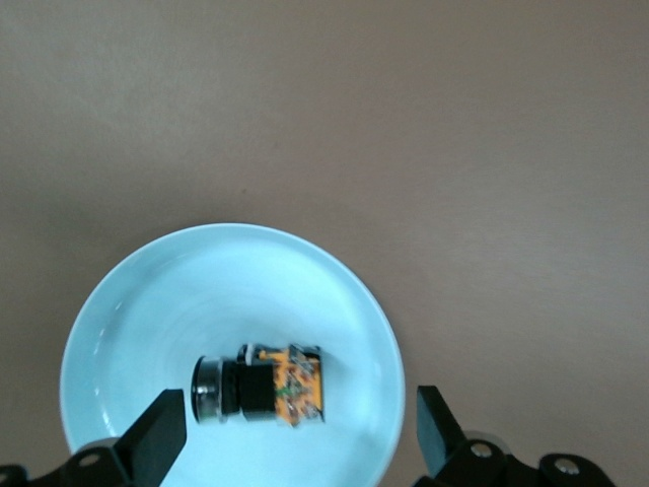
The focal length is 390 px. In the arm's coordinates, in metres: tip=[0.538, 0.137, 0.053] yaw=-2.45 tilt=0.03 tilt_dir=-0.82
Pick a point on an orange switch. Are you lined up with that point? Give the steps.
Orange switch: pixel (261, 384)
Going straight down, the gripper lands at: (308, 359)
Gap right in the picture ≈ -0.025 m
Gap up in the picture ≈ -0.011 m
Picture right, in the arm's axes = (cos(yaw), sin(yaw)) = (cos(-2.45), sin(-2.45)) = (-0.770, -0.638)
Picture up, in the arm's axes = (-sin(yaw), cos(yaw)) = (0.638, -0.770)
Move = gap right · picture right + gap up · picture up = -0.025 · (-0.770, -0.638) + (-0.011) · (0.638, -0.770) = (0.012, 0.024) m
Goal = tip + move = (0.538, 0.137) + (0.012, 0.024) = (0.550, 0.161) m
Length of the move = √(0.012² + 0.024²) = 0.027 m
Lined up (within 0.02 m)? 0.027 ≥ 0.02, so no
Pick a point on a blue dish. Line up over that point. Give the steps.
Blue dish: pixel (113, 305)
Going straight down, the gripper lands at: (308, 359)
Gap right in the picture ≈ -0.113 m
Gap up in the picture ≈ 0.027 m
Picture right, in the arm's axes = (cos(yaw), sin(yaw)) = (cos(-2.45), sin(-2.45)) = (-0.770, -0.638)
Picture up, in the arm's axes = (-sin(yaw), cos(yaw)) = (0.638, -0.770)
Move = gap right · picture right + gap up · picture up = -0.113 · (-0.770, -0.638) + 0.027 · (0.638, -0.770) = (0.104, 0.051) m
Goal = tip + move = (0.538, 0.137) + (0.104, 0.051) = (0.642, 0.188) m
Length of the move = √(0.104² + 0.051²) = 0.116 m
Lined up to begin with (within 0.02 m)? 0.116 ≥ 0.02, so no
